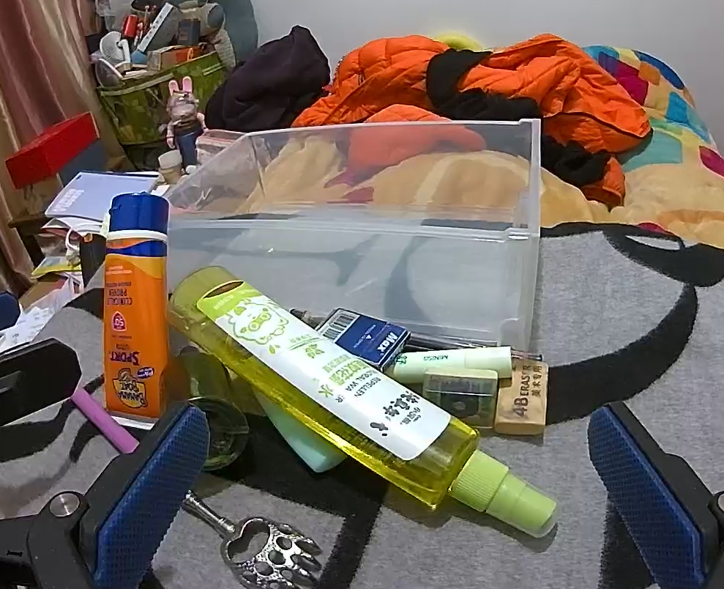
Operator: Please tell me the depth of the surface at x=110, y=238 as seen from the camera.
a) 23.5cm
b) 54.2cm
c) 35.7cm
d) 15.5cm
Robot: a) 23.5cm
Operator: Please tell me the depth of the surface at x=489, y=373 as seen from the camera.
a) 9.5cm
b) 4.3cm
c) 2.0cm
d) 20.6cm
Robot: d) 20.6cm
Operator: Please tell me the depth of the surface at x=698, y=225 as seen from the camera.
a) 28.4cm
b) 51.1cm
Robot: b) 51.1cm
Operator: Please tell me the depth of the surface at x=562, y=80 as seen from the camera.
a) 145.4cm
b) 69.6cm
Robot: b) 69.6cm
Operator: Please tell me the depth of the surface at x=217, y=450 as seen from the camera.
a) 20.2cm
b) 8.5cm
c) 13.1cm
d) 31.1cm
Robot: a) 20.2cm
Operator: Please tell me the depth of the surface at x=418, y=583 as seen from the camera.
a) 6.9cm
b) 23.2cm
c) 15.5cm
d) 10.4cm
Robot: c) 15.5cm
